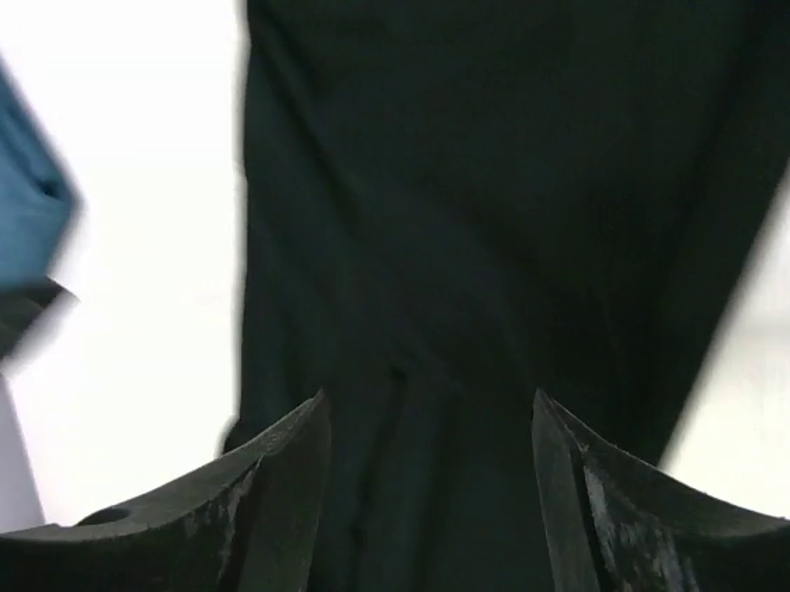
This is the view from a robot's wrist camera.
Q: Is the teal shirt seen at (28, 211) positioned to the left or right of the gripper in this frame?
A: Left.
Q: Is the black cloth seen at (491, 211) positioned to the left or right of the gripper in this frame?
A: Right.
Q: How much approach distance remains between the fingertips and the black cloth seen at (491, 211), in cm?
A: About 10.5 cm, forward only.
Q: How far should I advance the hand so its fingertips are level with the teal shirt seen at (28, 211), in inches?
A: That'd be 10.7 in.
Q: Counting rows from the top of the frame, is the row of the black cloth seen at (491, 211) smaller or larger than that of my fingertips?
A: The row number is smaller for the black cloth seen at (491, 211).
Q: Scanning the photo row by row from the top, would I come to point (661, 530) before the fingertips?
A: No.
